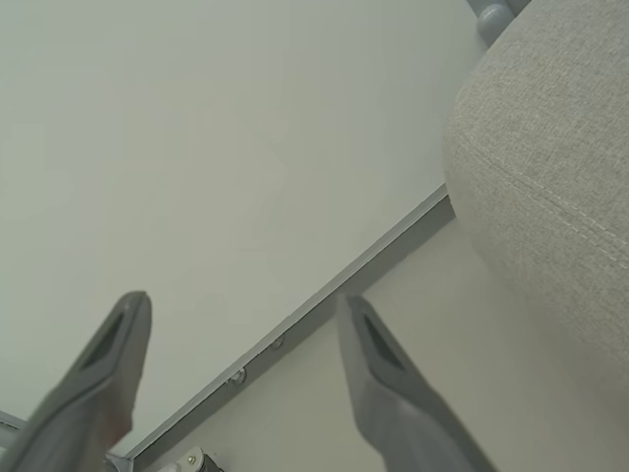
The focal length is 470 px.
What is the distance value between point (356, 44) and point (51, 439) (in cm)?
60.0

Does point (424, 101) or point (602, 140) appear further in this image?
point (424, 101)

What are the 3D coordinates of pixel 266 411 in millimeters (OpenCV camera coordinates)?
(-82, 307, 796)

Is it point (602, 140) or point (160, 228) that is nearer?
point (602, 140)

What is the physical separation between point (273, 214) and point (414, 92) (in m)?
0.241

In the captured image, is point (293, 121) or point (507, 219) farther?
point (293, 121)

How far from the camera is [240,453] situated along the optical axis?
30.46 inches

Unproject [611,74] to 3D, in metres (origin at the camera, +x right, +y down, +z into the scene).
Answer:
(0.148, -0.081, 0.267)

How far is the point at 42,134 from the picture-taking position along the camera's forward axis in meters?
0.538

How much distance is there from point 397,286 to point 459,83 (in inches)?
12.03

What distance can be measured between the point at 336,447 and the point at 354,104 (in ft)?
1.546

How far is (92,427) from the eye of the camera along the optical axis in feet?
0.234

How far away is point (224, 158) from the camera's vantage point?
619 mm

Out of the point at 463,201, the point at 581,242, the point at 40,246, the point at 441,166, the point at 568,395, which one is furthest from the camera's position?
the point at 441,166

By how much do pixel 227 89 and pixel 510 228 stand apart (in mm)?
391

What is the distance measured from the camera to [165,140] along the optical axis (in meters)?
0.587

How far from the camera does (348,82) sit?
2.019ft

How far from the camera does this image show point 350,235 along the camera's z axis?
2.396 feet

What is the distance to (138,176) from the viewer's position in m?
0.598

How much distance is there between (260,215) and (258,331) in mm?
219

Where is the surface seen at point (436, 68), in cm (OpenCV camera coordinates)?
(14.9, -21.0, 63.6)

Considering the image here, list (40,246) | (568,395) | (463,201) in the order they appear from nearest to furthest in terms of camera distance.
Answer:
(463,201) < (568,395) < (40,246)

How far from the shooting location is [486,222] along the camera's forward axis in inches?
13.59
